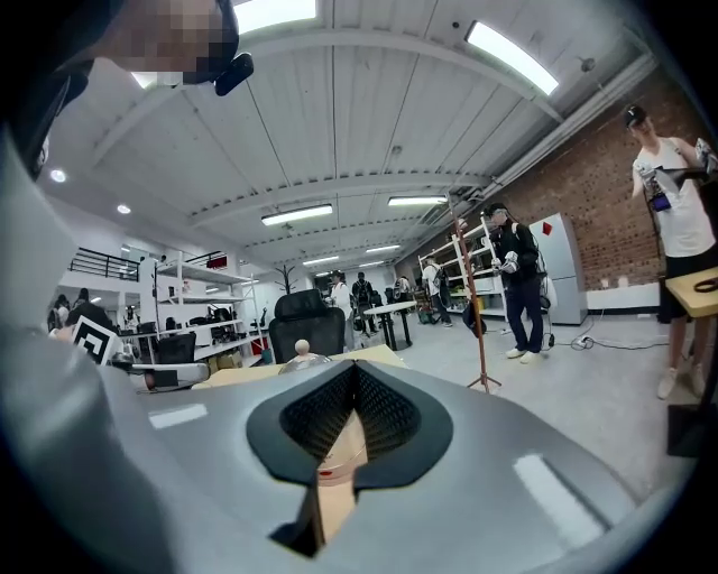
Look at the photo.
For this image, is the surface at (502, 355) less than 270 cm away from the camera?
Yes.
